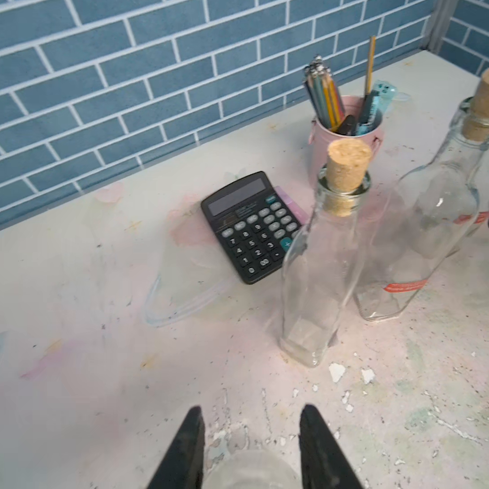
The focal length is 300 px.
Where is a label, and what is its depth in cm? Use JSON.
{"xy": [394, 288], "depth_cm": 31.3}
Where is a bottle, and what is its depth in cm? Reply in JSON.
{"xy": [430, 210], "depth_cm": 23.5}
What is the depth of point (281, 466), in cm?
30.9
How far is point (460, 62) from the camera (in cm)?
70.8
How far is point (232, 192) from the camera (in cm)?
47.0
